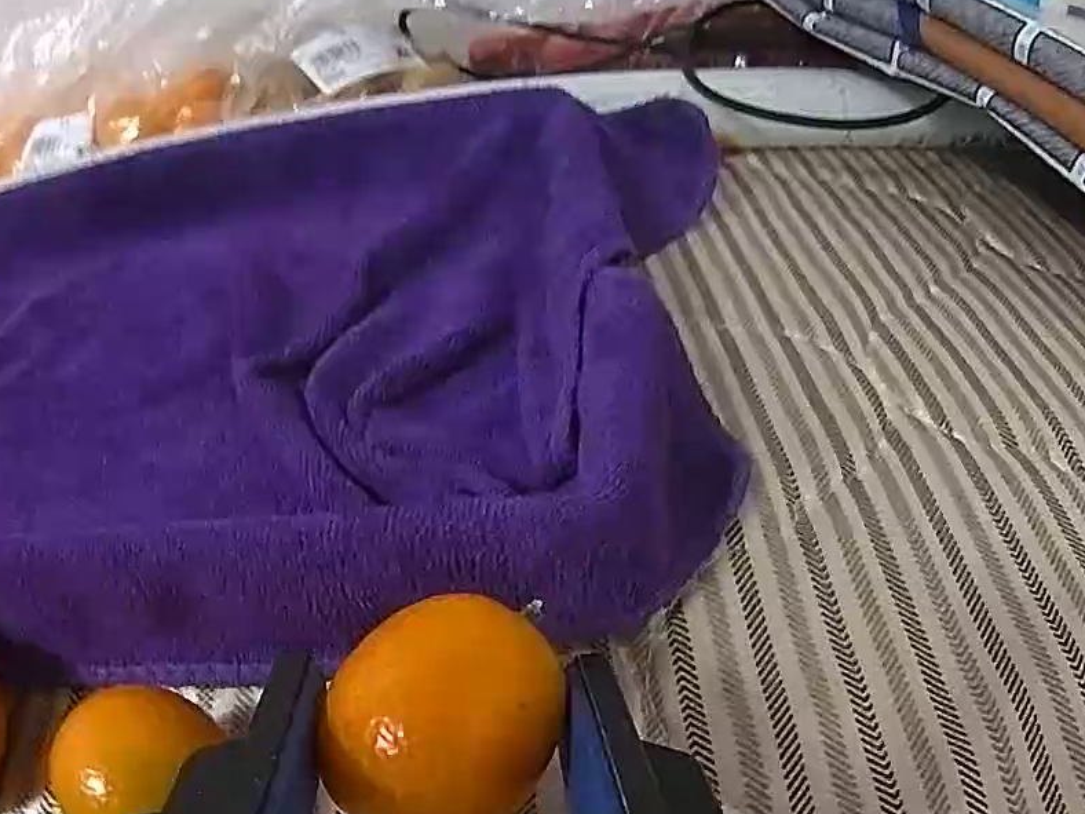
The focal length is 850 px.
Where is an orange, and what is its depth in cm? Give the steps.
Position in the image: (444, 715)
Edges: (341, 664), (540, 772)
Size in the image = sqrt((540 - 341)**2 + (772 - 664)**2) = 226 px
Physical size ~ 3.0 cm
Depth = focal length * physical size / size in the image = 850 * 3.0 / 226 = 11.3 cm
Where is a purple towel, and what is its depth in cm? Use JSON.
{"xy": [185, 411], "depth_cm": 22.6}
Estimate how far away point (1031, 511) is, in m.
0.16
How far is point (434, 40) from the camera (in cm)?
37.0
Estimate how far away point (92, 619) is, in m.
0.15
